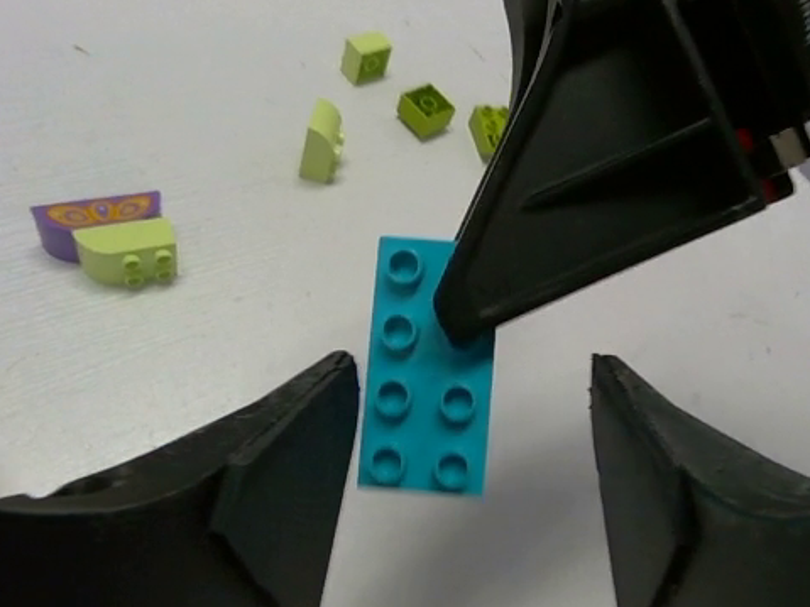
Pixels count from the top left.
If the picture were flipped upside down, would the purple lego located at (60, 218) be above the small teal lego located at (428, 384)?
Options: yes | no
no
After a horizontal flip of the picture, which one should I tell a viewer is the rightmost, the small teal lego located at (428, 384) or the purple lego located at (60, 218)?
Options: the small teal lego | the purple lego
the purple lego
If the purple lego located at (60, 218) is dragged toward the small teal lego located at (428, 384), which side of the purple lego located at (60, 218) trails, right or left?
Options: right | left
left
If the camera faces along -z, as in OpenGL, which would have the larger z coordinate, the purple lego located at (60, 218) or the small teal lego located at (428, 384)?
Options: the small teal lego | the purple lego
the small teal lego
